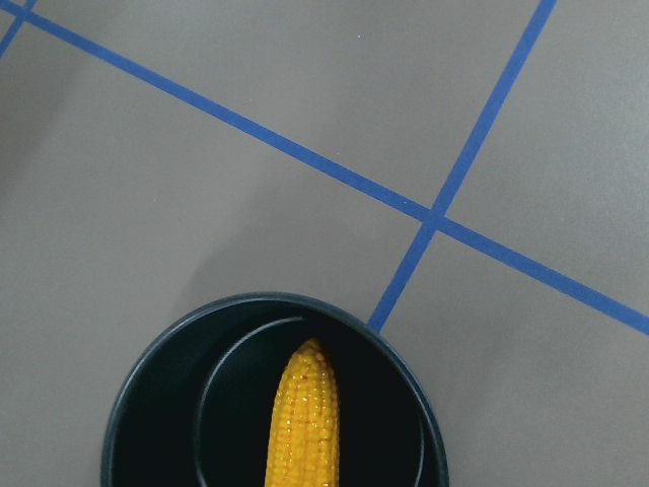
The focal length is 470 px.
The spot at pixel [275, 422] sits 27.1 centimetres from the camera.
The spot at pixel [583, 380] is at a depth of 28.0 centimetres.
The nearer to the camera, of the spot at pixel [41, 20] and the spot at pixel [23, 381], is the spot at pixel [23, 381].
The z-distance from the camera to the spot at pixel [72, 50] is 39.7 centimetres.
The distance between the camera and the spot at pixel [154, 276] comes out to 34.7 centimetres.
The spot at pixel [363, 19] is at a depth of 34.9 centimetres.
